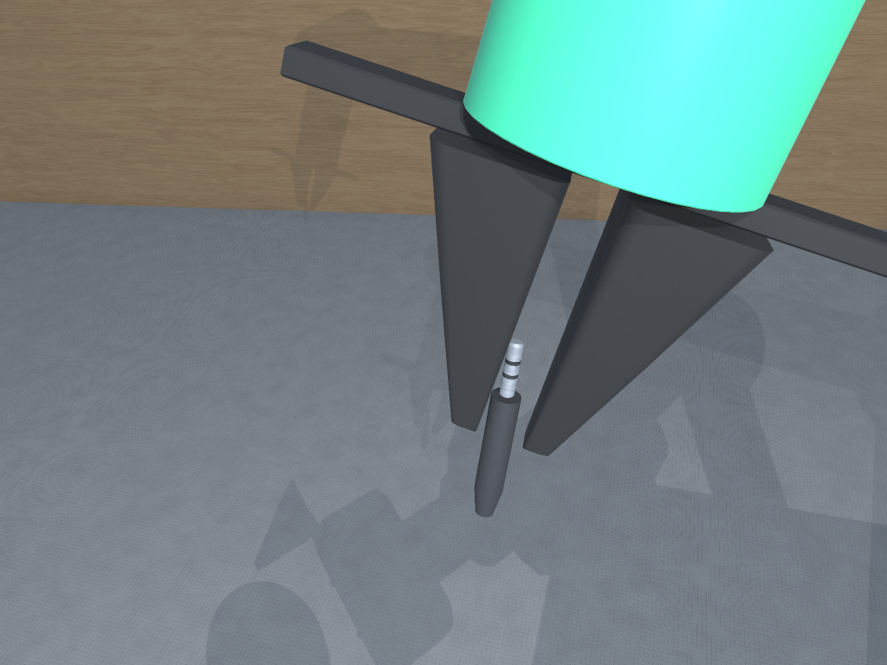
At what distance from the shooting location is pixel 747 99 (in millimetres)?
118

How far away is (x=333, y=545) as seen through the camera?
1.701m

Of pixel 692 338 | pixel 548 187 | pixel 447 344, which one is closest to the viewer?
pixel 548 187

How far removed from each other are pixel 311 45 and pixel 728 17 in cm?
8.0

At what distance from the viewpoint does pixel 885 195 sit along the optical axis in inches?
109.66

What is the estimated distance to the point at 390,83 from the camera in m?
0.147

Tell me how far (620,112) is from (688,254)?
0.114 ft

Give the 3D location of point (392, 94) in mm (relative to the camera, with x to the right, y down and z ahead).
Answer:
(-10, -45, 148)

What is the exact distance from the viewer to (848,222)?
0.490 ft

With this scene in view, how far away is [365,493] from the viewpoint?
1828 mm

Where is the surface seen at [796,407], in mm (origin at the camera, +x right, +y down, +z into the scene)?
(930, 197, 2051)

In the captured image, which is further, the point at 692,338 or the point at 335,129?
the point at 335,129

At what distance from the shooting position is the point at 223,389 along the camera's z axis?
2.159 metres

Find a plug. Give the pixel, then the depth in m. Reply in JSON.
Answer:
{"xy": [498, 435], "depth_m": 0.179}

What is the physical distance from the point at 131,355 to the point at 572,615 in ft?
4.864

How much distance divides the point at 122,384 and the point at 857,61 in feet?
8.207

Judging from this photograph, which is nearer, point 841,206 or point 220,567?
point 220,567

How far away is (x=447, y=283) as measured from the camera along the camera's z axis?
0.514 ft
